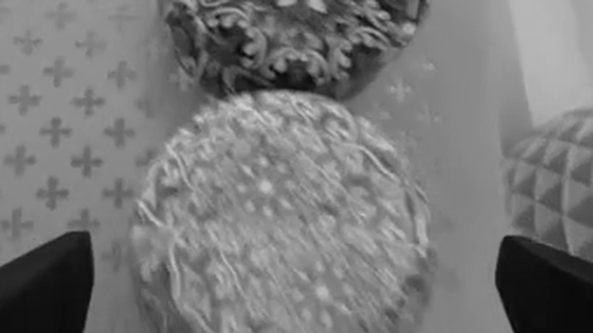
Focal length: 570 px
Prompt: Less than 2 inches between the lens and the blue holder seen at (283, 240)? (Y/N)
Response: N

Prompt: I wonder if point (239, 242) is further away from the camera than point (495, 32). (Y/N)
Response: N

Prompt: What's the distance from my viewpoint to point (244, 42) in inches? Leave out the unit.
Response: 4.6

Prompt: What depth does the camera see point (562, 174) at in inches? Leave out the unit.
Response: 10.3

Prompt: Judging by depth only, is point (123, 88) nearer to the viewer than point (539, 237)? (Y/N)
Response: Y

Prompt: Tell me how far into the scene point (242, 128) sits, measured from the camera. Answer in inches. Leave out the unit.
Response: 4.4

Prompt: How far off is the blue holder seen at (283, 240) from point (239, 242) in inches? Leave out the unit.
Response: 0.3

